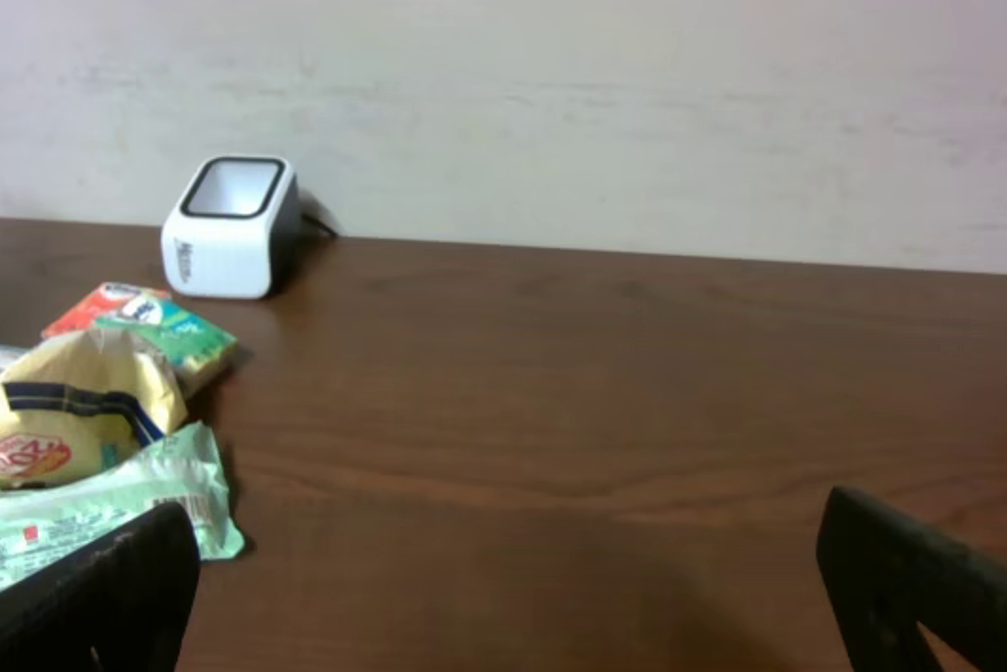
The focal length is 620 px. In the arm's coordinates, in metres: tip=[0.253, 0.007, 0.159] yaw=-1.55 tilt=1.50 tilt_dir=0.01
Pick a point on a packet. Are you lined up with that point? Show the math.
Packet: at (14, 530)
Going straight down, the gripper lands: below the image
Gap right in the image ≈ -0.206 m
Gap up in the image ≈ 0.122 m
Image right, in the arm's axes = (cos(yaw), sin(yaw)) = (cos(-1.55), sin(-1.55)) = (0.021, -1.000)
Image up, in the arm's axes = (-sin(yaw), cos(yaw)) = (1.000, 0.021)
Move = gap right × image right + gap up × image up = -0.206 × (0.021, -1.000) + 0.122 × (1.000, 0.021) = (0.118, 0.209) m
Goal = tip + move = (0.253, 0.007) + (0.118, 0.209) = (0.371, 0.216) m
Distance to move = √(0.118² + 0.209²) = 0.240 m
Lined up (within 0.02 m)? 0.240 ≥ 0.02, so no
